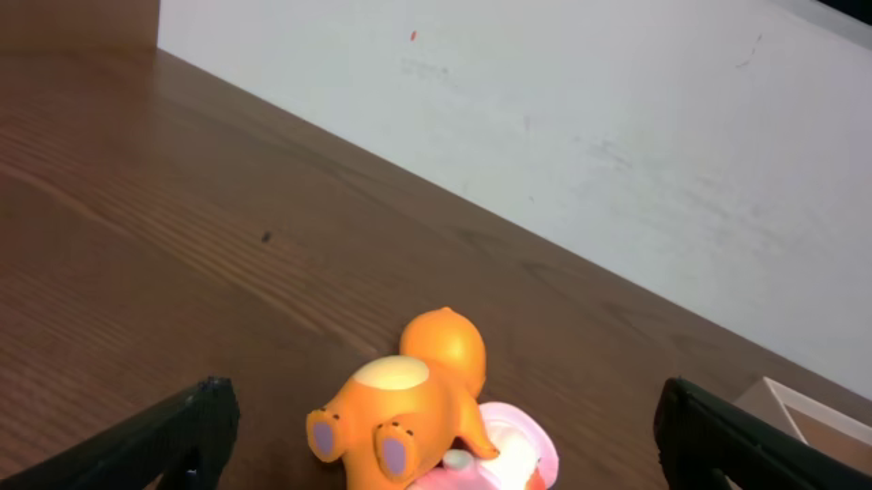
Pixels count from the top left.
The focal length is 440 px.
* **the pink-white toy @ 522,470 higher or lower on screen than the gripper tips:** Lower.
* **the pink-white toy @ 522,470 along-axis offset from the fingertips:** 8.8 centimetres.
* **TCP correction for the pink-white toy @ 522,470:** Right 4.5 centimetres; down 13.9 centimetres.
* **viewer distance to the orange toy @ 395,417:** 21.0 centimetres.
